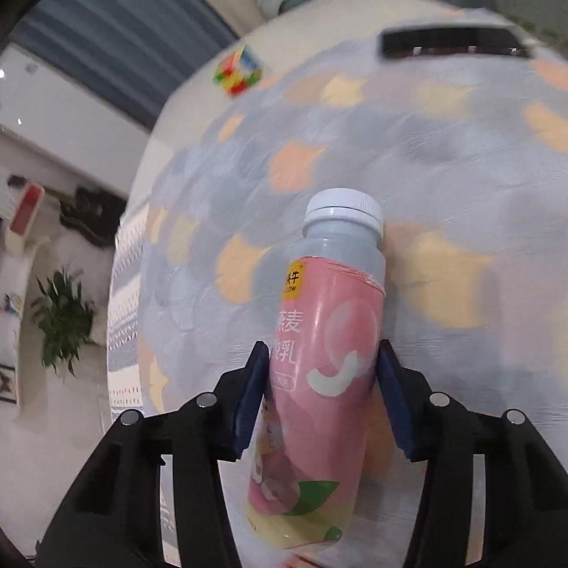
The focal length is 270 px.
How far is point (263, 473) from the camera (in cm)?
8.9
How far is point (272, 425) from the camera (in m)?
0.094
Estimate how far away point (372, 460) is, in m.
0.123
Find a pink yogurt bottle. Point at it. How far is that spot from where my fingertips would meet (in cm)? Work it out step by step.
Where the fingertips would meet: pixel (326, 358), depth ≈ 12.9 cm
Pink yogurt bottle: pixel (311, 434), depth ≈ 8.7 cm
Ahead = object depth − fingertip depth = 8.7 − 12.9 = -4.2 cm
Right of the fingertips ≈ -0.6 cm
Down from the fingertips ≈ 1.8 cm
Total distance = √(ahead² + right² + down²) = √((-4.2)² + (-0.6)² + 1.8²) = 4.6 cm
